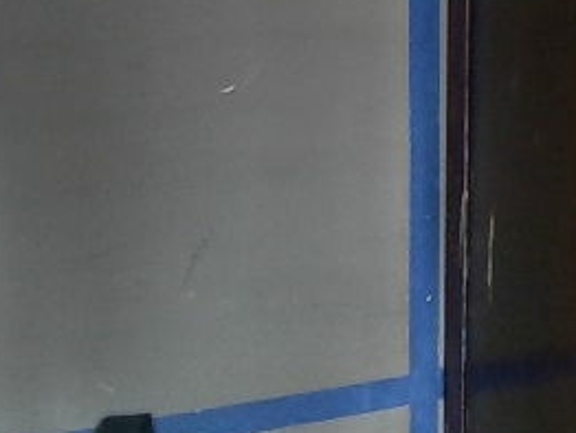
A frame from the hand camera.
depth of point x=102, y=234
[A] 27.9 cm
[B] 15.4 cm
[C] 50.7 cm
A
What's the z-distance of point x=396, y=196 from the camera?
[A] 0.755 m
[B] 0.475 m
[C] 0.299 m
C
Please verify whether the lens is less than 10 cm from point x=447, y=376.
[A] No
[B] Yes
A
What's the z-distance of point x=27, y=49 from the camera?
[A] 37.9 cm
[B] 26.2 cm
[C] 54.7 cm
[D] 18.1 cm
B
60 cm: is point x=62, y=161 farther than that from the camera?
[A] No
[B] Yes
A
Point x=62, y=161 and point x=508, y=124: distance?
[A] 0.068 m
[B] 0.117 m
B
